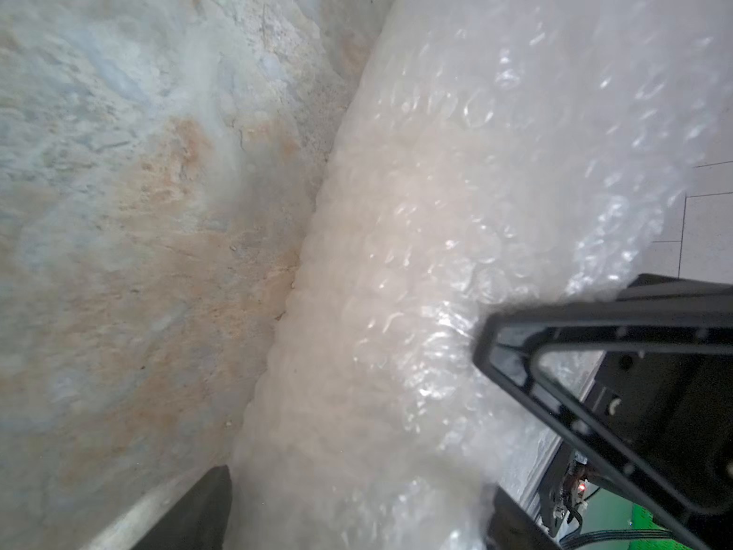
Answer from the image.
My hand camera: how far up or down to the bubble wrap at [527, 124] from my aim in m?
0.087 meters up

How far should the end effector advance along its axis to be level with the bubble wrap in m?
0.021 meters

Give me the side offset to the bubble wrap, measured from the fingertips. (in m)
0.042 meters right

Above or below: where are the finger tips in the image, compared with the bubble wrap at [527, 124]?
below

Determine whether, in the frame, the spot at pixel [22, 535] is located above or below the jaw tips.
below

